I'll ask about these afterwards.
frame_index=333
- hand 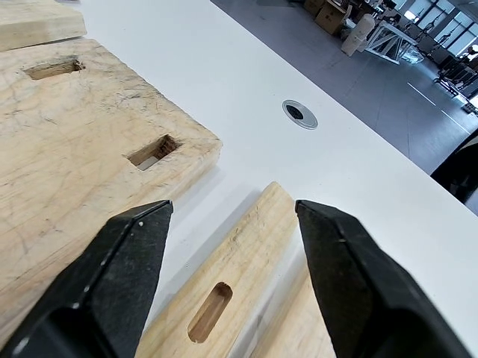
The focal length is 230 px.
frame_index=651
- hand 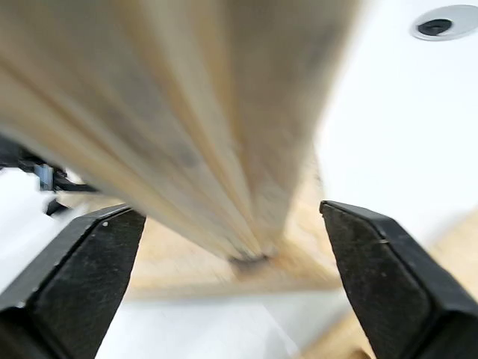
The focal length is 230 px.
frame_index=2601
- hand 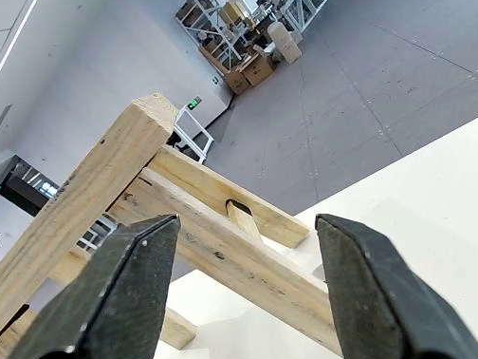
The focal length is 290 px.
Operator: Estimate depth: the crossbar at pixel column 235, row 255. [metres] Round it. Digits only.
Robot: 0.19
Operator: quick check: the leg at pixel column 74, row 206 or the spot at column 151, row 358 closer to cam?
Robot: spot at column 151, row 358
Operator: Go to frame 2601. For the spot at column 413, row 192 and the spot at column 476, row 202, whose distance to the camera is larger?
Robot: spot at column 413, row 192
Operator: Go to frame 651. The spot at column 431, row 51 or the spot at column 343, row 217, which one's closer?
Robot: spot at column 343, row 217
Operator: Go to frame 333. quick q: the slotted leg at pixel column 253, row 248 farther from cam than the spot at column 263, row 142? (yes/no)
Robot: no
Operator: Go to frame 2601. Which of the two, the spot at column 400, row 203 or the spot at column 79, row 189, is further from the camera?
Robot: spot at column 400, row 203
